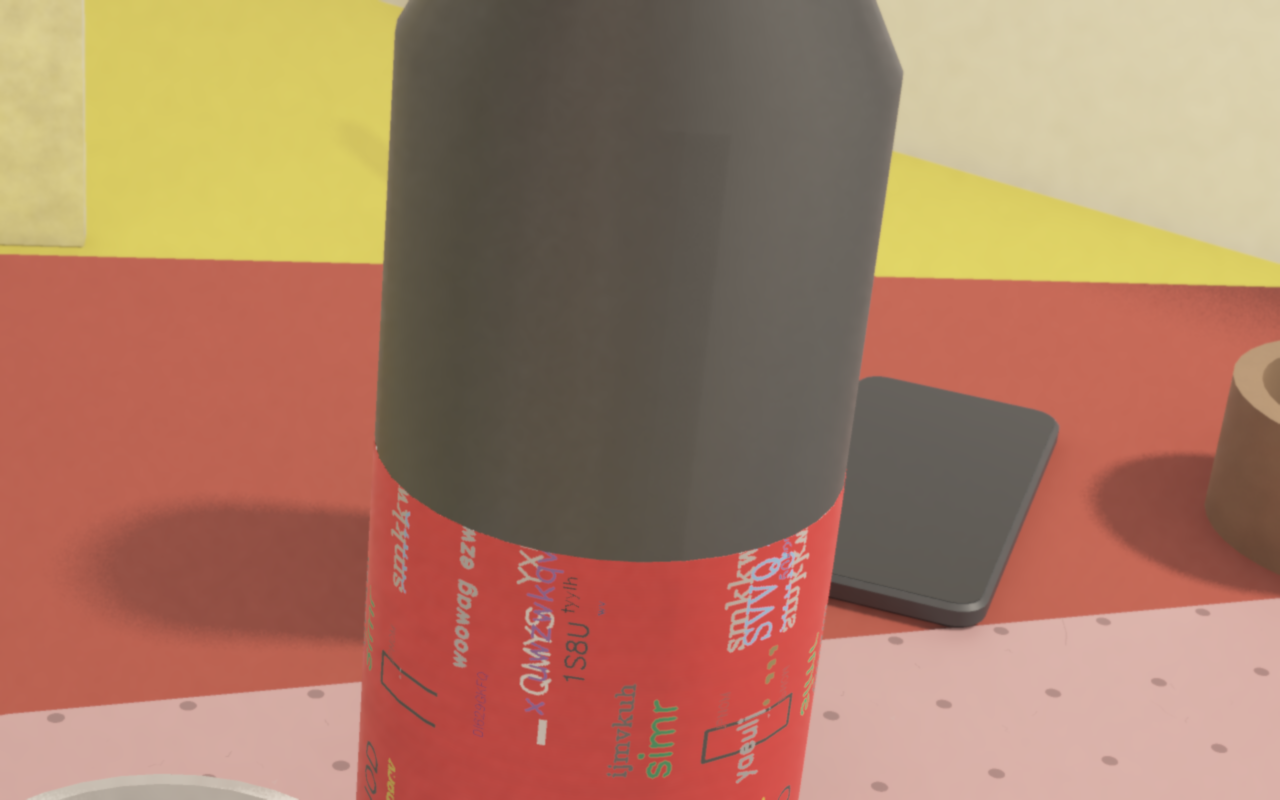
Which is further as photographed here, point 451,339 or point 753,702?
point 753,702

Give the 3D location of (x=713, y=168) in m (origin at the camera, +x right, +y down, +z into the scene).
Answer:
(0.012, -0.037, 0.378)

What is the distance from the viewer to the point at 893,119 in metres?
0.405

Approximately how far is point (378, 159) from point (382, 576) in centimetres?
329.7

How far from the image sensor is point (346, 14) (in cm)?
435.4

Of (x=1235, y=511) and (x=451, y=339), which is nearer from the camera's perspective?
(x=451, y=339)

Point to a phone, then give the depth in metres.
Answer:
(934, 499), 0.761 metres

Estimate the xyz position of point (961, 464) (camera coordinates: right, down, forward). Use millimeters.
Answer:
(106, 21, 786)

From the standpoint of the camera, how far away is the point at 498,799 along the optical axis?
431 millimetres

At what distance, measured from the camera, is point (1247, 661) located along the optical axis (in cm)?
70.4

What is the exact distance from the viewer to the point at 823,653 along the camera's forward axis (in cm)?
68.6

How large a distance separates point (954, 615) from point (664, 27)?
1.184 ft

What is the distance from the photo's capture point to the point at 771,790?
0.449 m

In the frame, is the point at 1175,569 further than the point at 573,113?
Yes

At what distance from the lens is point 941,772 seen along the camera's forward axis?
0.637 meters

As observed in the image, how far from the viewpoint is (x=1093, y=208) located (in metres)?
3.785

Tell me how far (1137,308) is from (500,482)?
586 mm

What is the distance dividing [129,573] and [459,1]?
1.129 ft
